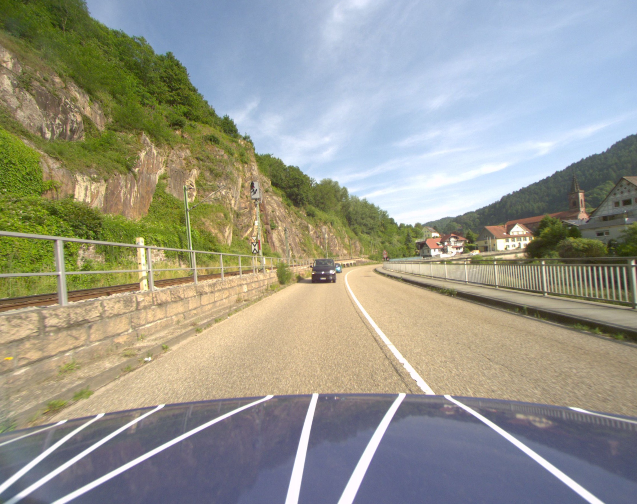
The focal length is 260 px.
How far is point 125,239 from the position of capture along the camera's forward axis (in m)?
16.0

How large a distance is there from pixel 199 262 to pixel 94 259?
958 centimetres

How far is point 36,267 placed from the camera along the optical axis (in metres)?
11.2

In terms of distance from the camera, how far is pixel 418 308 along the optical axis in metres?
9.15

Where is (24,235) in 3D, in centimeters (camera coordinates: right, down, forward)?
(-1283, -70, 1111)

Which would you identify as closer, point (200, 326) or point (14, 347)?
point (14, 347)

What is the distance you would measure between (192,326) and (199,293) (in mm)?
1106

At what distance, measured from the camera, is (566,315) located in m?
6.43

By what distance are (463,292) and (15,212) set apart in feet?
68.5

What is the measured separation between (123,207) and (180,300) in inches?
978

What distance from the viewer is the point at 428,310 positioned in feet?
28.2

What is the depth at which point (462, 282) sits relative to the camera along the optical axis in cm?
1344

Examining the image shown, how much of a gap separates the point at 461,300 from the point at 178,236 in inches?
817

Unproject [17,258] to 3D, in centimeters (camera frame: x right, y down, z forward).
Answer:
(-1258, 27, 1057)

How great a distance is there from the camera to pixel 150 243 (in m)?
18.1

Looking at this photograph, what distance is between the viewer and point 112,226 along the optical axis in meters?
15.1

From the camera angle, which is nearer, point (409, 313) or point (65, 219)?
point (409, 313)

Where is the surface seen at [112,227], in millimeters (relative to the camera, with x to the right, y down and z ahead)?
(-12088, -1418, 14987)

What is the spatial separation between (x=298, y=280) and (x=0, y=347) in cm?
1911

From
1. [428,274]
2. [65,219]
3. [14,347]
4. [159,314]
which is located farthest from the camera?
[428,274]

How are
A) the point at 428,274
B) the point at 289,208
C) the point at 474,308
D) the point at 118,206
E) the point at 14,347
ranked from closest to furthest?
1. the point at 14,347
2. the point at 474,308
3. the point at 428,274
4. the point at 118,206
5. the point at 289,208

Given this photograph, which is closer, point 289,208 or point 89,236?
point 89,236

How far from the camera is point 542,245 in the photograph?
56417 millimetres
